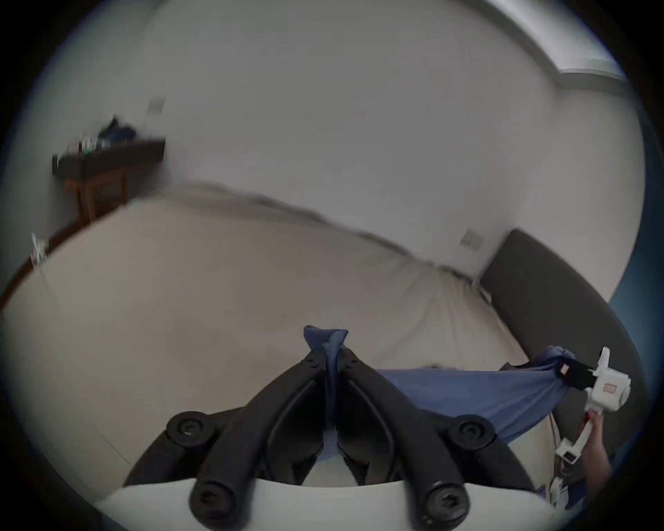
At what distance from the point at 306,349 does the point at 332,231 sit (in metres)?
0.632

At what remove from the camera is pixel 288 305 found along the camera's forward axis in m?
0.438

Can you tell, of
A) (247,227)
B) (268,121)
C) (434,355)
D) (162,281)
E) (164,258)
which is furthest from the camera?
(268,121)

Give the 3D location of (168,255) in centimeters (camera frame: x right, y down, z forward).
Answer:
(-43.2, -2.7, 40.1)

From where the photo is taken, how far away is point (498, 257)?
1005 millimetres

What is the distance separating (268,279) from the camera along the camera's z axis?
48.5 centimetres

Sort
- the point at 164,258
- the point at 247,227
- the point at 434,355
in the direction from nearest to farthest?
the point at 164,258 < the point at 434,355 < the point at 247,227

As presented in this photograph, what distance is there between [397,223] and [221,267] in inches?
34.74

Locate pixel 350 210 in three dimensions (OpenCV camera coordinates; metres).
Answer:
(0.094, -0.292, 0.996)

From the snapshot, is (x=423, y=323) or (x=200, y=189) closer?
(x=423, y=323)

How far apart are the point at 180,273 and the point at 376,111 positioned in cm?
99.4

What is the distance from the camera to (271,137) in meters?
0.803

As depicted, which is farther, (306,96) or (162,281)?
(306,96)

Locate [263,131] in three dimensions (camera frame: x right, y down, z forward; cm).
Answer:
(-33.9, -66.5, 78.6)

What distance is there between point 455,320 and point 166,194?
4.412 ft

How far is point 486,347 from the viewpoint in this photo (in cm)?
56.7

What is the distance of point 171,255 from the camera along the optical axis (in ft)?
1.330

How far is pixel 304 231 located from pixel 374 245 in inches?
14.41

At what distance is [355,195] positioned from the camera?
3.124 feet

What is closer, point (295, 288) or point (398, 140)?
point (295, 288)

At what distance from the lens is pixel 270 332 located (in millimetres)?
361

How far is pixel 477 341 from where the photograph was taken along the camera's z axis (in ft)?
1.904

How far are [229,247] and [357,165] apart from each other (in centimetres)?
69.7
